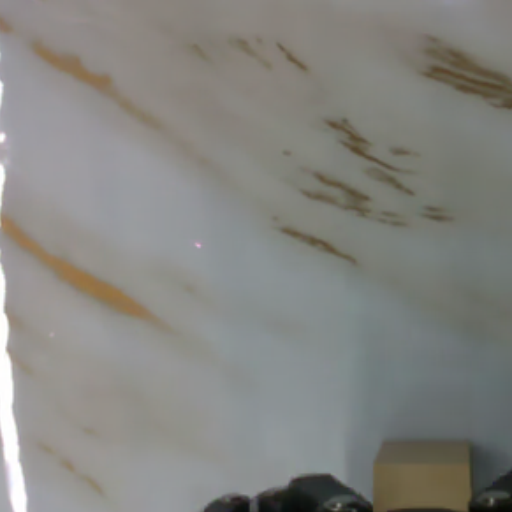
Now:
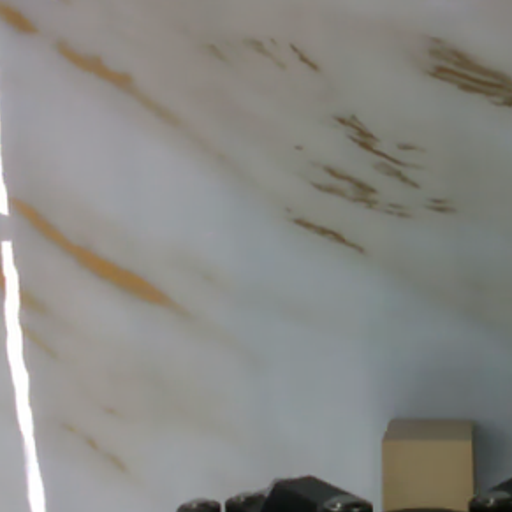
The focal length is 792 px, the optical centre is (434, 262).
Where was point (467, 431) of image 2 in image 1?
[464, 453]
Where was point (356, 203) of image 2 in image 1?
[347, 211]
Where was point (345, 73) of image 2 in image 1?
[336, 74]
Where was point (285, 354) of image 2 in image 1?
[272, 370]
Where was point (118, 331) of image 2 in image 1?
[97, 346]
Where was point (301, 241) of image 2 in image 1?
[289, 251]
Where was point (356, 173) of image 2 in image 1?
[347, 179]
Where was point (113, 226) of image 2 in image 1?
[92, 235]
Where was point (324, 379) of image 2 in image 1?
[313, 396]
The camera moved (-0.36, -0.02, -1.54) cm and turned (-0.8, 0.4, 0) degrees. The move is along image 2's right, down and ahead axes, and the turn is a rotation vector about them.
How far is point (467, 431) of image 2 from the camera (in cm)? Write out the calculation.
In image 1: (464, 453)
Lens distortion: small
Corrected for the turn = (464, 453) rotated by (0.8, -0.4, 0) degrees = (458, 441)
Parallax in y = 441 − 431 = 10 px
Pixels from centre = 441 − 262 = 179 px
Depth = (focal length × move down − pixels from centre × move ahead) / parallax = (792 × (-0.02) − 179 × (-1.54)) / 10 = (-15.84 − (-275.66)) / 10 = 259.82 / 10 = 26.0 cm
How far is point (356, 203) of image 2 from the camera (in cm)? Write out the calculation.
In image 1: (347, 211)
Lens distortion: small
Corrected for the turn = (347, 211) rotated by (0.8, -0.4, 0) degrees = (341, 200)
Parallax in x = 341 − 356 = -15 px
Pixels from centre = 341 − 434 = -93 px
Depth = (focal length × move right − pixels from centre × move ahead) / parallax = (792 × (-0.36) − (-93) × (-1.54)) / (-15) = (-285.12 − 143.22) / (-15) = -428.34 / (-15) = 28.6 cm
